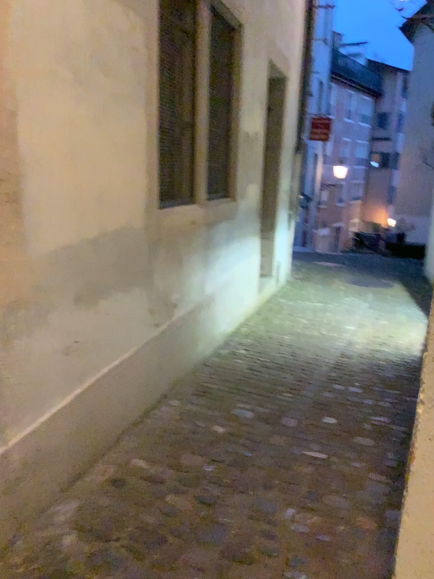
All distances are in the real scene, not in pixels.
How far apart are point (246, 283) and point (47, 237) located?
128 inches

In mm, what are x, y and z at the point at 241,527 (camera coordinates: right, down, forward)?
(92, 872, 1712)

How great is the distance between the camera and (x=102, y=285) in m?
2.00

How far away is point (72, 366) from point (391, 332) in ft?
11.3

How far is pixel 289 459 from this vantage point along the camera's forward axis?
86.0 inches

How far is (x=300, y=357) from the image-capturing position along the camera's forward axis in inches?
143

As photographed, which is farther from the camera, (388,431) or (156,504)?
(388,431)

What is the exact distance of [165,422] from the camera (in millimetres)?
2459

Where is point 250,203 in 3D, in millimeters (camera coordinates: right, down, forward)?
(337, -771, 4637)

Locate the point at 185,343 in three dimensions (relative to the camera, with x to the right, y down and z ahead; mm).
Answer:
(-199, 392, 3096)

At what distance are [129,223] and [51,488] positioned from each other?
113cm

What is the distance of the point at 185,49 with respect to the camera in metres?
2.81

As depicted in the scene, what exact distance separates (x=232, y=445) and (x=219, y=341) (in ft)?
5.34

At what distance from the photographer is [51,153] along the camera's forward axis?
159 centimetres

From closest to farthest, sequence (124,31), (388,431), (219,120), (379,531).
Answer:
1. (379,531)
2. (124,31)
3. (388,431)
4. (219,120)

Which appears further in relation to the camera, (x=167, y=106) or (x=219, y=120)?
(x=219, y=120)

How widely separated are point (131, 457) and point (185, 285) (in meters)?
1.19

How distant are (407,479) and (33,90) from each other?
143cm

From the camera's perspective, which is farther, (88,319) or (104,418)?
(104,418)

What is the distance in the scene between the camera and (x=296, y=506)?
6.05 feet

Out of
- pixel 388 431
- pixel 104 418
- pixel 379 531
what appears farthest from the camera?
pixel 388 431

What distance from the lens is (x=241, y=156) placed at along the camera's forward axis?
4.12 m

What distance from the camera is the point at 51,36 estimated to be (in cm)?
151
